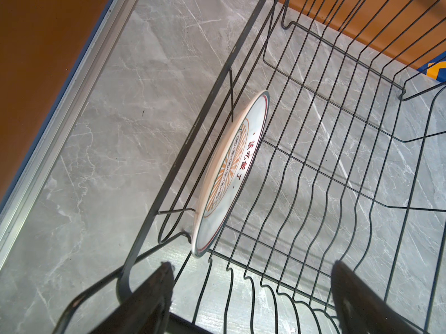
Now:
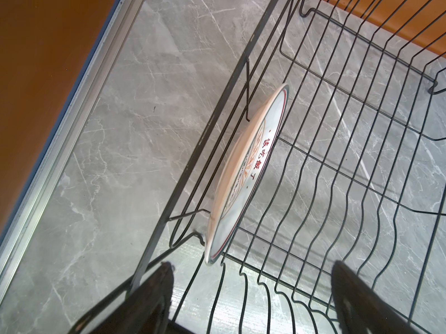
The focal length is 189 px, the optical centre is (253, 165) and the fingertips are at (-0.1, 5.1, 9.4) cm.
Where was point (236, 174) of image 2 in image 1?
[218, 171]
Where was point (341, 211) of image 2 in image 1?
[321, 208]
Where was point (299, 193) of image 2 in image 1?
[283, 192]
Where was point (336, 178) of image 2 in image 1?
[317, 177]
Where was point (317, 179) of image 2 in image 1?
[299, 179]
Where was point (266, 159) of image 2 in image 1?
[252, 160]
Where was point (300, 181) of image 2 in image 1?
[283, 181]
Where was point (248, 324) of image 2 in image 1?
[235, 319]
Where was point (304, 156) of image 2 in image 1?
[286, 157]
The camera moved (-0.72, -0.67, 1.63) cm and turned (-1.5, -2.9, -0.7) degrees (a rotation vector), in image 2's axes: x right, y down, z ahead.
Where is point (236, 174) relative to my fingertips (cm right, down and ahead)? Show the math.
Same point in image 1: (218, 171)
Lens distortion: small
Corrected for the turn = (218, 171) rotated by (1.5, 2.9, 0.7) degrees = (228, 166)
Parallax in x = 228 - 236 = -8 px, too small to triangulate
Depth ≈ 13.6 cm
Right of the camera = (x - centre x) * depth / focal length = (236 - 253) * 13.6 / 189 = -1.2 cm
Down from the camera = (y - centre y) * depth / focal length = (174 - 165) * 13.6 / 189 = 0.6 cm
From the fingertips = (right, down, depth) - fingertips = (-1.2, 0.6, 13.6) - (-0.1, 5.1, 9.4) = (-1.1, -4.5, 4.2) cm
Would closing now pinch that exact spot? no
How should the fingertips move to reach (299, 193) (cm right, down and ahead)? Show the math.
Same point in image 1: (283, 192)
Lens distortion: small
Corrected for the turn = (283, 192) rotated by (1.5, 2.9, 0.7) degrees = (292, 188)
Parallax in x = 292 - 299 = -7 px, too small to triangulate
Depth ≈ 29.6 cm
Right of the camera ≈ 7.3 cm
Down from the camera ≈ 4.1 cm
From the fingertips = (right, down, depth) - fingertips = (7.3, 4.1, 29.6) - (-0.1, 5.1, 9.4) = (7.4, -1.0, 20.2) cm
Would closing now pinch that exact spot? no
